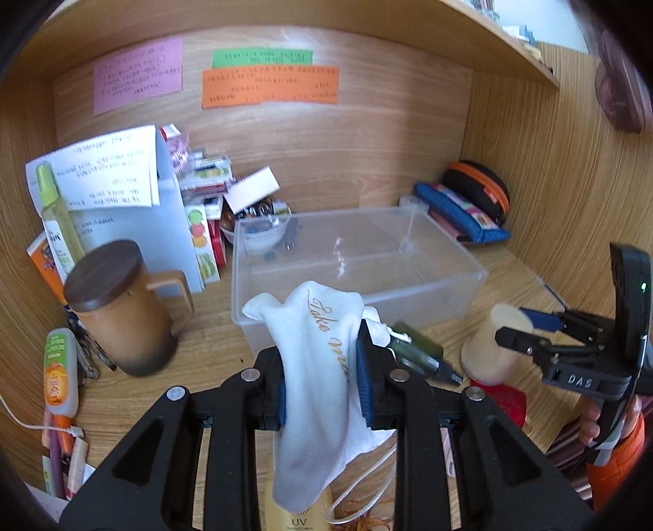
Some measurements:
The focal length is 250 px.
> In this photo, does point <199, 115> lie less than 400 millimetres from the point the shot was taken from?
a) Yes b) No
a
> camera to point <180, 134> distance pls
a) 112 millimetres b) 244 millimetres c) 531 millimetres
b
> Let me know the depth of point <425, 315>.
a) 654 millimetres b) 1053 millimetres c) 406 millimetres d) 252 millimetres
d
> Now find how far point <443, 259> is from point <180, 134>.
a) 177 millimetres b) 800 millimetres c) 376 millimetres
c
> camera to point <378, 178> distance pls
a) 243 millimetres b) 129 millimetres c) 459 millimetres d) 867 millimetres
c
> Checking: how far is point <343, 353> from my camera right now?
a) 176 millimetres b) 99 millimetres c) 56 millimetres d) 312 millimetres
b
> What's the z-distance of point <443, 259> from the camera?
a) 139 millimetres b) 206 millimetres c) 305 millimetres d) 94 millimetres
c
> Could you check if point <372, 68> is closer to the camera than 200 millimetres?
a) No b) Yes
a
